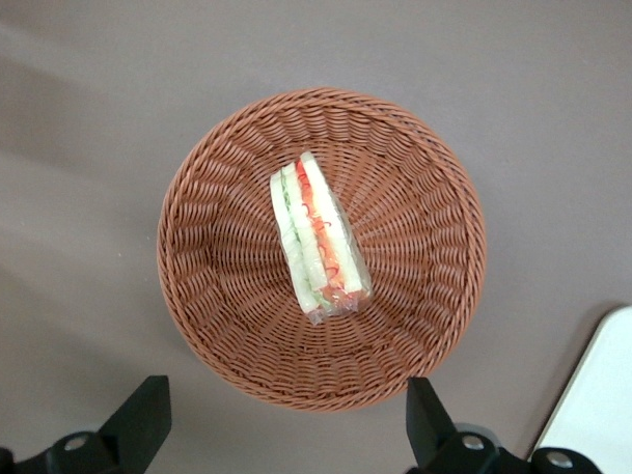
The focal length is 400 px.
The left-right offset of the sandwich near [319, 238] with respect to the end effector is 1.1 cm to the right.
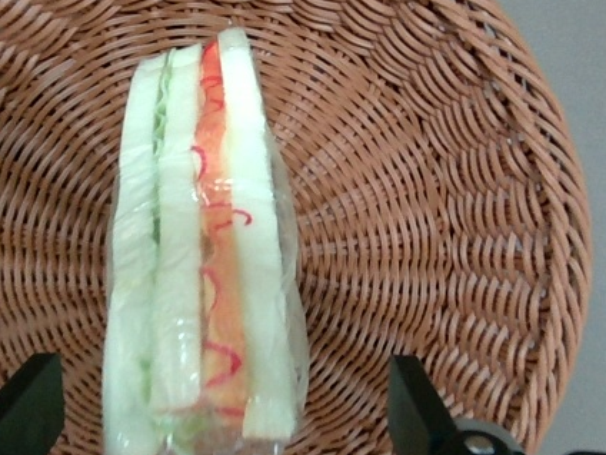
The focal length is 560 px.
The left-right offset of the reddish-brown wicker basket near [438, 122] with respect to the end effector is 8.3 cm to the right.
